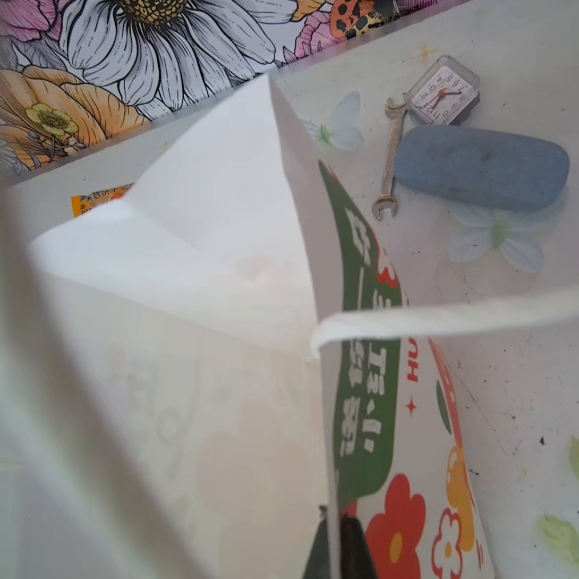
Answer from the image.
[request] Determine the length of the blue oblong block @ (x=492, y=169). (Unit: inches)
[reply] It's about 6.1 inches long.
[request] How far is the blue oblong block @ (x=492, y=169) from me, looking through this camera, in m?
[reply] Close to 0.325 metres.
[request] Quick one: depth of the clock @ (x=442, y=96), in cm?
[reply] Somewhere near 37.5 centimetres.
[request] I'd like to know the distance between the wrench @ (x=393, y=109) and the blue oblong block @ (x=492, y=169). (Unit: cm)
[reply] About 15.9 centimetres apart.
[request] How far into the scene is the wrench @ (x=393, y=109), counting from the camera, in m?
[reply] 0.416 metres.
